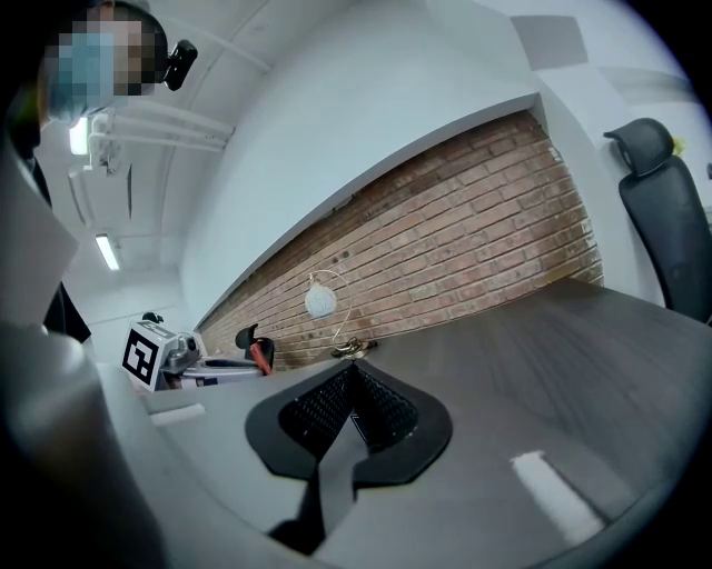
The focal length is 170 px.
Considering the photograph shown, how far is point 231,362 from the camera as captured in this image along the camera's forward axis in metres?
0.193

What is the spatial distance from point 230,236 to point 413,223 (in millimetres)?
1350

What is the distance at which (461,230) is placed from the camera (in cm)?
56.6

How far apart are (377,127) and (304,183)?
1.354 feet

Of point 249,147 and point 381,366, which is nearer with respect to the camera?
point 381,366

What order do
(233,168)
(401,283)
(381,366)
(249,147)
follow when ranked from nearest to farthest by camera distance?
(381,366) → (401,283) → (249,147) → (233,168)

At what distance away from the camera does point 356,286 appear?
0.814 metres

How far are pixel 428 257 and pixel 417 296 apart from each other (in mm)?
168

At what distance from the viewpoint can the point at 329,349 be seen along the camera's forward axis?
872mm

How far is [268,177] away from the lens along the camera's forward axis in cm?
84.7

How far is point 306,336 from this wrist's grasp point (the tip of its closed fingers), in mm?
1048

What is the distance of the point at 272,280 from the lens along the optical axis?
1147 millimetres

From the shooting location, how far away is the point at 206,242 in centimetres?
149.5

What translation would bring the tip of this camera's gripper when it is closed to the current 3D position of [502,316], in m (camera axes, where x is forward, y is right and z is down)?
(0.339, 0.485, 0.069)

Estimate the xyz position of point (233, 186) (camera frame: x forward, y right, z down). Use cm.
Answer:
(107.8, -100.6, -75.6)

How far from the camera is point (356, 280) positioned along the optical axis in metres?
0.811

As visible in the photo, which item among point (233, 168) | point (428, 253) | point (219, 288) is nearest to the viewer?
point (428, 253)

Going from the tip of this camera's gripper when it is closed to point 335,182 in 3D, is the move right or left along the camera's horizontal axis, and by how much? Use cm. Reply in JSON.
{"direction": "left", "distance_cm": 8.3}

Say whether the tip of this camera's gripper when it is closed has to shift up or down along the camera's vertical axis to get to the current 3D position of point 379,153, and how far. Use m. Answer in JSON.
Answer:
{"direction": "up", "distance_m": 0.516}

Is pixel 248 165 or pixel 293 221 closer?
pixel 293 221

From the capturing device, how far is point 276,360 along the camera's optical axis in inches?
51.28

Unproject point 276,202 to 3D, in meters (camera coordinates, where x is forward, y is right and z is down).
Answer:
(0.833, -0.446, -0.423)

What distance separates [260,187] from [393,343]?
1.154m

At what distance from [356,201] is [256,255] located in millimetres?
721

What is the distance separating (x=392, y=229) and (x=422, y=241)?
0.453ft

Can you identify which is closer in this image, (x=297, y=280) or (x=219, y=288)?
(x=297, y=280)

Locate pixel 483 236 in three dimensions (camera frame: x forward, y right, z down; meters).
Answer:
(0.528, 0.469, -0.160)
